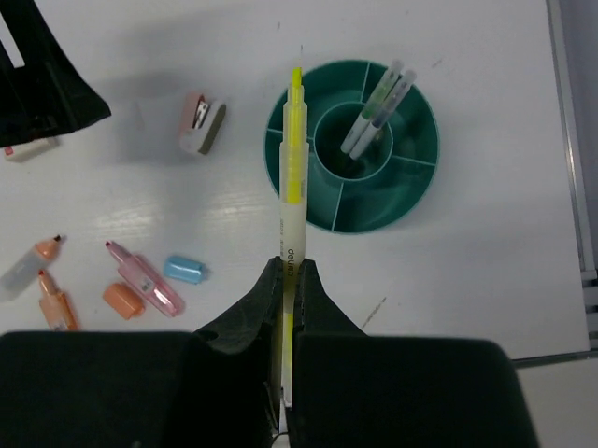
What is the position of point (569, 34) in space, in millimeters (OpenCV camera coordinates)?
(288, -206, 399)

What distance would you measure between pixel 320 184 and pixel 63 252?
0.307 m

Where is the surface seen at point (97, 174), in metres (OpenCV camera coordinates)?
(-0.240, -0.054, 0.416)

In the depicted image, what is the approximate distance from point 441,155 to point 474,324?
0.620 ft

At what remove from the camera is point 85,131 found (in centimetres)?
41.6

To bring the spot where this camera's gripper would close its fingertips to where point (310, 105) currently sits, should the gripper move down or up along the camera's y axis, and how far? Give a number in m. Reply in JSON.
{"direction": "up", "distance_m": 0.134}

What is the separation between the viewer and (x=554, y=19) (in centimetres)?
39.5

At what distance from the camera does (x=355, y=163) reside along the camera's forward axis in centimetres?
34.6

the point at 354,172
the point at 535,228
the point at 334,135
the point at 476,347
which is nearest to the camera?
the point at 476,347

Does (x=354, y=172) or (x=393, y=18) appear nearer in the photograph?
(x=354, y=172)

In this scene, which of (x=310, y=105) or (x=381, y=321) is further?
(x=381, y=321)

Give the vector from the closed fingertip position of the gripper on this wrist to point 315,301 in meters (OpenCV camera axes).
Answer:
(0.008, 0.002, -0.051)

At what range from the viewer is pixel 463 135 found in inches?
15.63

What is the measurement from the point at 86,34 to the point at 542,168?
532 millimetres

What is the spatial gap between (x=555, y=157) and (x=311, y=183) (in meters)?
0.267

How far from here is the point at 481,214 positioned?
1.304 feet

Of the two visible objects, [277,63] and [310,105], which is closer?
[310,105]

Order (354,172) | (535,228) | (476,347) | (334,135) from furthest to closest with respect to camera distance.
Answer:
(535,228), (354,172), (334,135), (476,347)

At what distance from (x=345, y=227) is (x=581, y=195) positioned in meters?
0.271

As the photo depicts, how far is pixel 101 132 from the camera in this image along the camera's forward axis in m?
0.415

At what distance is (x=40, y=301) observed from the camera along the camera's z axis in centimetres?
41.1

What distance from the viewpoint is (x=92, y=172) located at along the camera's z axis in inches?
16.39

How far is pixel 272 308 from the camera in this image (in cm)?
9.3

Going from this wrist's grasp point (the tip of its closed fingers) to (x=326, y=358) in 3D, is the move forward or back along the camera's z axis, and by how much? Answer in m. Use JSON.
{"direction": "back", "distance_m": 0.117}

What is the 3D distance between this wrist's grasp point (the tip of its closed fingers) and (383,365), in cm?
11.8

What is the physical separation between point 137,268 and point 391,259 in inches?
11.04

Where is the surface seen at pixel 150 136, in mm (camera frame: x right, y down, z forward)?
(-177, -96, 412)
